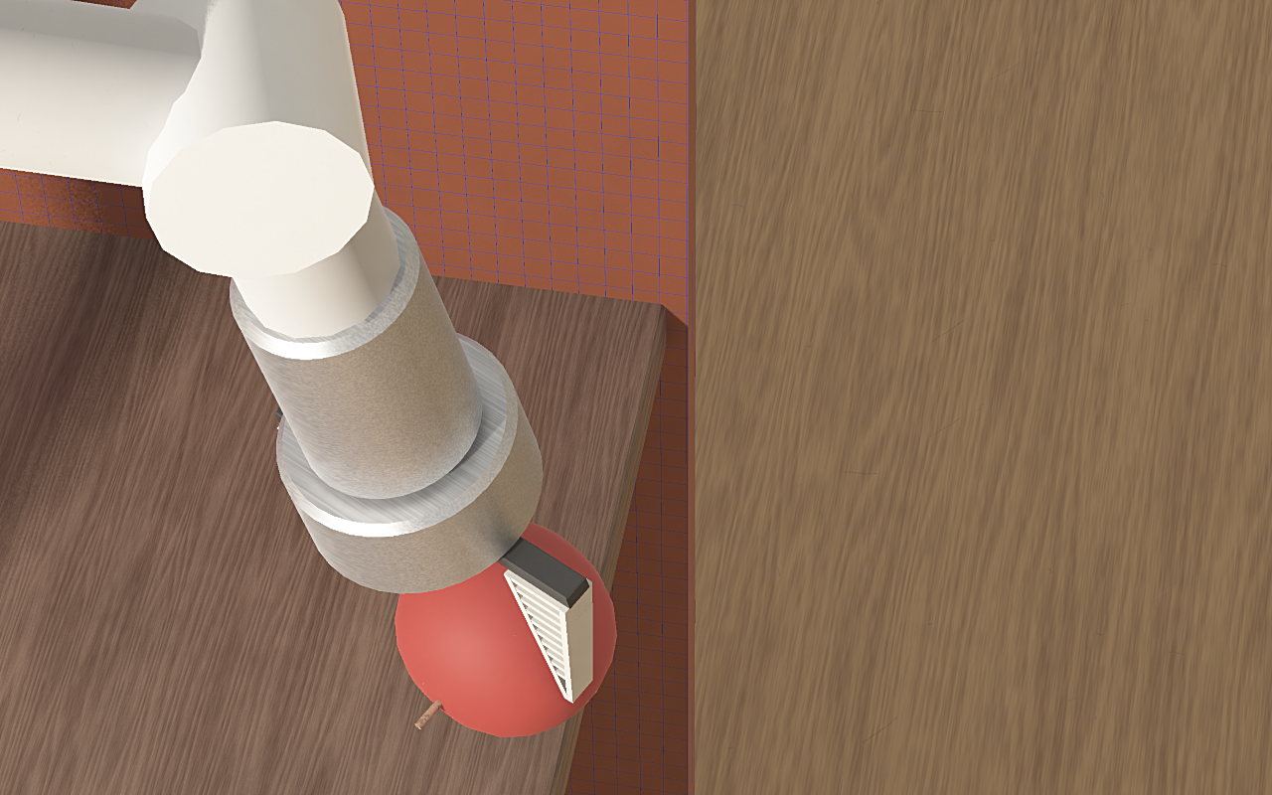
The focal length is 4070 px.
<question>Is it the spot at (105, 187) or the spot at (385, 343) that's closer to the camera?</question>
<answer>the spot at (385, 343)</answer>
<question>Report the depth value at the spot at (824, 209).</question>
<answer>roughly 2.79 metres</answer>
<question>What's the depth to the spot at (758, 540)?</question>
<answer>roughly 2.60 metres</answer>
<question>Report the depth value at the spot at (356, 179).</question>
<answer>roughly 1.01 metres</answer>
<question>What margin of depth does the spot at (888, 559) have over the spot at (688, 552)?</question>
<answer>roughly 0.64 metres</answer>
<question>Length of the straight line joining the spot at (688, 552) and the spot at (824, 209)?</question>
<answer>roughly 0.86 metres</answer>
